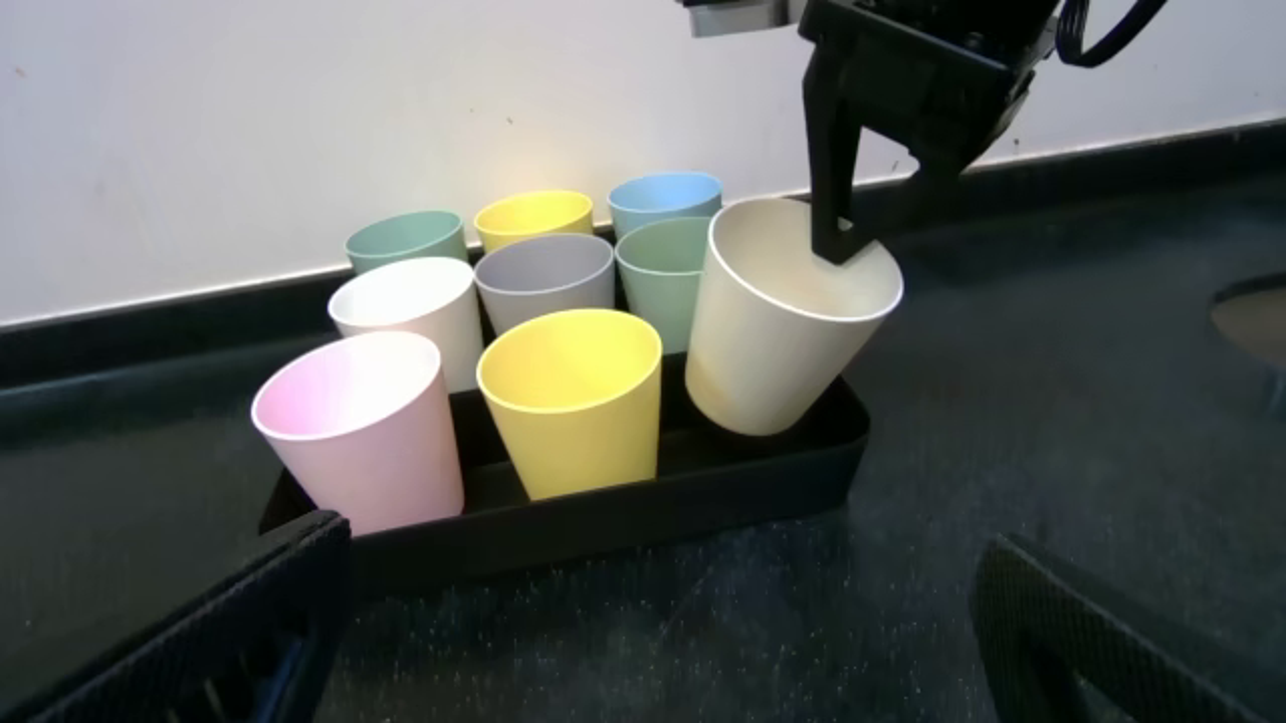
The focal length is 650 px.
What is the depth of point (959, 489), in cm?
30.3
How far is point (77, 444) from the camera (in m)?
0.426
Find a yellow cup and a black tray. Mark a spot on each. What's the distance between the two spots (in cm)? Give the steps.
Yellow cup: at (569, 370), depth ≈ 31.9 cm
Black tray: at (734, 480), depth ≈ 28.2 cm
Gap in the image plane ≈ 8.8 cm
Depth gap = 31.9 - 28.2 = 3.7 cm
Total distance = √(gap in the image plane² + depth gap²) = √(8.8² + 3.7²) = 9.5 cm
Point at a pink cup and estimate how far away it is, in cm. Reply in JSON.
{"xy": [332, 442], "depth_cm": 24.7}
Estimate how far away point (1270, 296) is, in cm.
42.1
